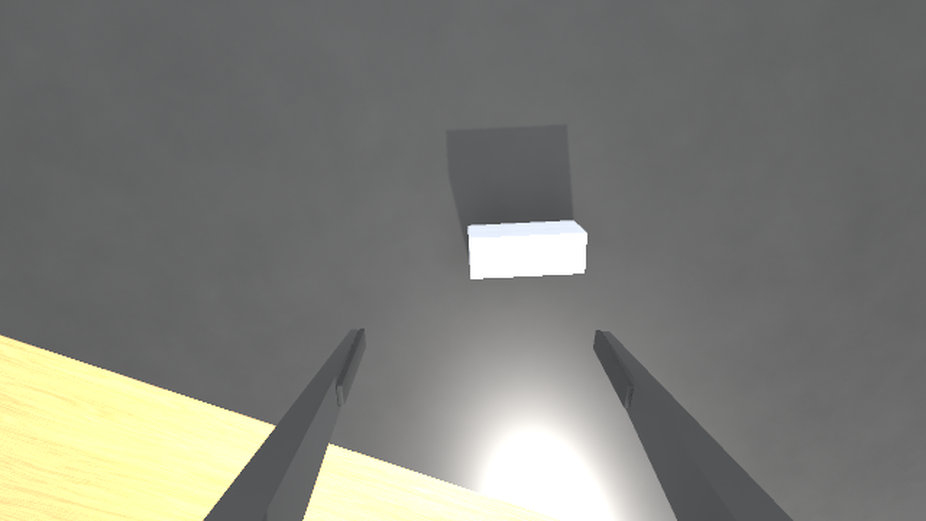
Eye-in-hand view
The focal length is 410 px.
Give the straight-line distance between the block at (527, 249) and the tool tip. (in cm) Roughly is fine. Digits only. 12
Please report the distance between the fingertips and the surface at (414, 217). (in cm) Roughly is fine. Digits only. 15
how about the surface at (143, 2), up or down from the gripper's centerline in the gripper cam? up
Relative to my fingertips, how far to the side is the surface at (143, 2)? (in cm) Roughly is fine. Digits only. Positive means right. -21
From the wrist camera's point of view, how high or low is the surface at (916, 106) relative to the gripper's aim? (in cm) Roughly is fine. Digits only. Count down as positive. -9
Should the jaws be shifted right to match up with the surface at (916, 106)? yes
